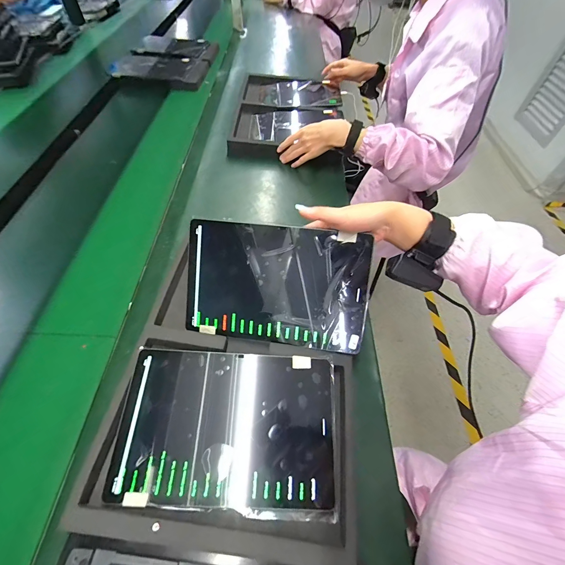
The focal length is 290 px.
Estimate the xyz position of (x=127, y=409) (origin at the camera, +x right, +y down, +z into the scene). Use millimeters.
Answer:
(-186, 153, 351)

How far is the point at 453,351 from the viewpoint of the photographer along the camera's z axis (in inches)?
51.36

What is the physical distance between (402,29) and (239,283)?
2.445ft

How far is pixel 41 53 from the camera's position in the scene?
1.037 meters

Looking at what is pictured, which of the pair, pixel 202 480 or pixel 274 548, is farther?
pixel 202 480

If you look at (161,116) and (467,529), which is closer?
(467,529)

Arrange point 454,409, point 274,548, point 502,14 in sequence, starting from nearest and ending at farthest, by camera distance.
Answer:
point 274,548 → point 502,14 → point 454,409

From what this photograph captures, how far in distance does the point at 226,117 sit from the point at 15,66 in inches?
28.83

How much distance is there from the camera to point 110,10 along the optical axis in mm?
1436

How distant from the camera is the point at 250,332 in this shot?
0.422 meters

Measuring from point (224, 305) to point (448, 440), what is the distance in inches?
43.27

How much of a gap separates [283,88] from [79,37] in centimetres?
108.2

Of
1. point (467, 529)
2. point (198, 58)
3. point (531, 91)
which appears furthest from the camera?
point (531, 91)

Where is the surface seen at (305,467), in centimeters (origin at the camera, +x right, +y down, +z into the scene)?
(2.7, 21.6, 34.0)

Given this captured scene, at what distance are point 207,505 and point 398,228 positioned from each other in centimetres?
39.2

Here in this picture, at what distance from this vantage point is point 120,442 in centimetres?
33.5

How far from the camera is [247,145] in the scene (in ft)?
2.346

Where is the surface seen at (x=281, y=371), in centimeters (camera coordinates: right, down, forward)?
(-0.1, 11.7, 38.6)

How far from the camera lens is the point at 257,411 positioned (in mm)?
364

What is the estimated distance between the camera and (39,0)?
4.845ft

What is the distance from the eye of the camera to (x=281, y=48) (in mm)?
1742

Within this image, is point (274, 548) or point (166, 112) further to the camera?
point (166, 112)

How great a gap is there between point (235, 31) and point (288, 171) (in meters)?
0.991
